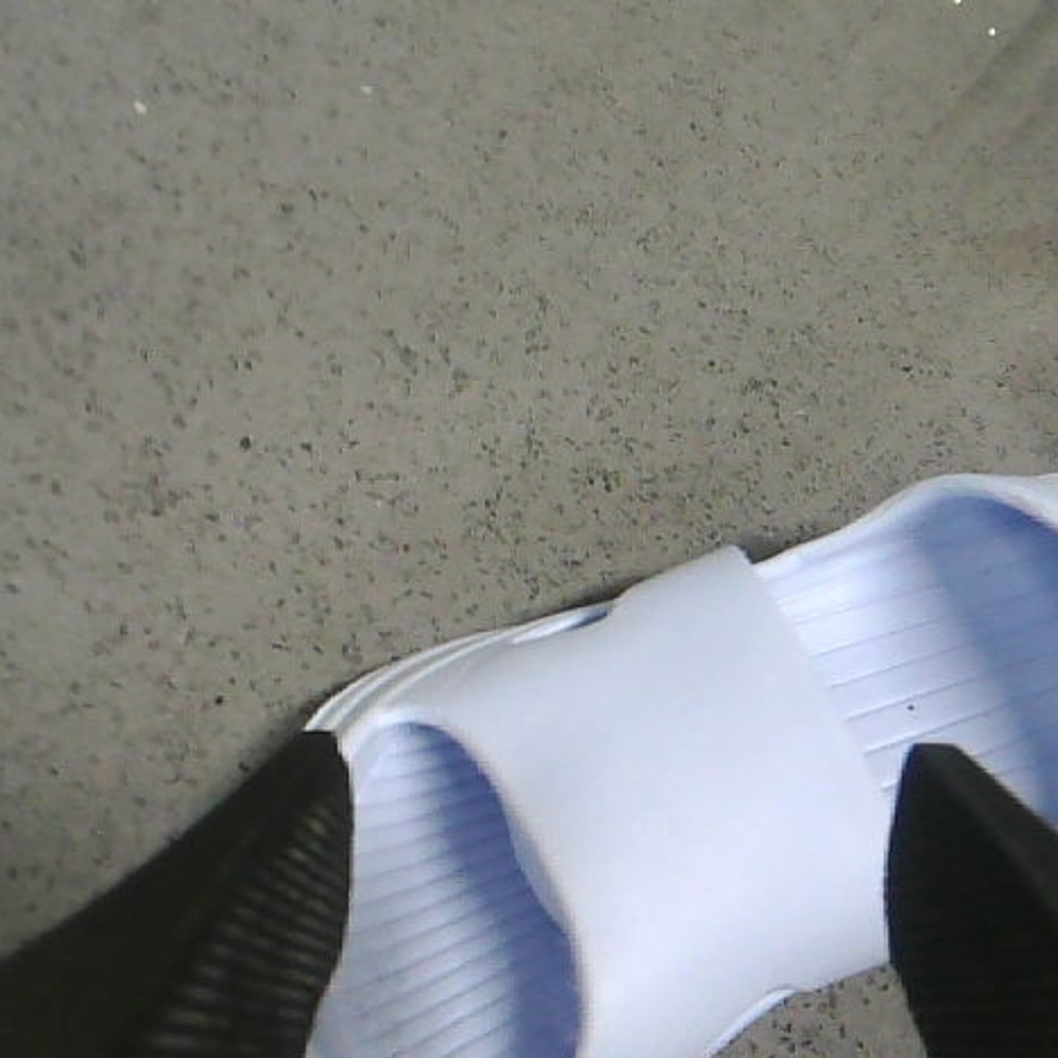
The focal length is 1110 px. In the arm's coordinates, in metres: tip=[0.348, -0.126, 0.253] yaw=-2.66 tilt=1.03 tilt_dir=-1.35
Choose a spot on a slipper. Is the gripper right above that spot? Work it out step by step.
Slipper: at (624, 803)
Spot straight below the gripper: (365, 1007)
Gap right in the picture ≈ 0.037 m
Gap up in the picture ≈ 0.035 m
Picture right, in the arm's axes = (cos(yaw), sin(yaw)) = (cos(-2.66), sin(-2.66)) = (-0.886, -0.463)
Picture up, in the arm's axes = (-sin(yaw), cos(yaw)) = (0.463, -0.886)
Move = gap right * picture right + gap up * picture up = 0.037 * (-0.886, -0.463) + 0.035 * (0.463, -0.886) = (-0.017, -0.048) m
New position = tip + move = (0.348, -0.126) + (-0.017, -0.048) = (0.331, -0.174) m
Length of the move = sqrt((-0.017)^2 + (-0.048)^2) = 0.051 m
Lined up (within 0.02 m)? 0.051 >= 0.02, so no
